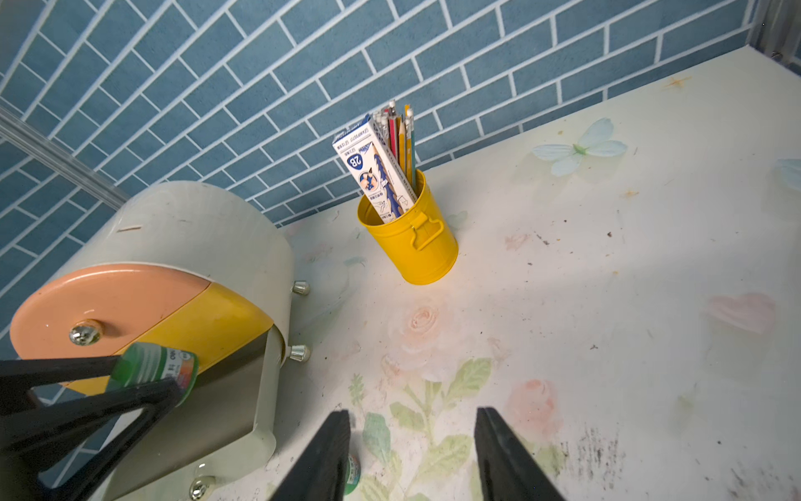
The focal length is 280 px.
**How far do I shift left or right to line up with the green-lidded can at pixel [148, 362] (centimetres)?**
Probably 14.2 centimetres left.

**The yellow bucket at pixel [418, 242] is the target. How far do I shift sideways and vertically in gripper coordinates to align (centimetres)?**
Go 1.5 centimetres right and 4.7 centimetres down.

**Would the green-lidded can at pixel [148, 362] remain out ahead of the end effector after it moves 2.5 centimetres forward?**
Yep.

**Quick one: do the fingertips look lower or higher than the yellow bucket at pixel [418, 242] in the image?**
In the image, the fingertips appear lower than the yellow bucket at pixel [418, 242].

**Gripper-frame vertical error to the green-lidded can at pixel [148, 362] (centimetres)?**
It's 2.8 centimetres down in the gripper's frame.

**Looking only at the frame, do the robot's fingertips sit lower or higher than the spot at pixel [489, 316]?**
In the frame, the robot's fingertips appear lower than the spot at pixel [489, 316].

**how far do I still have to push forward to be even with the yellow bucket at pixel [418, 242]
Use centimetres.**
25.0 centimetres more.

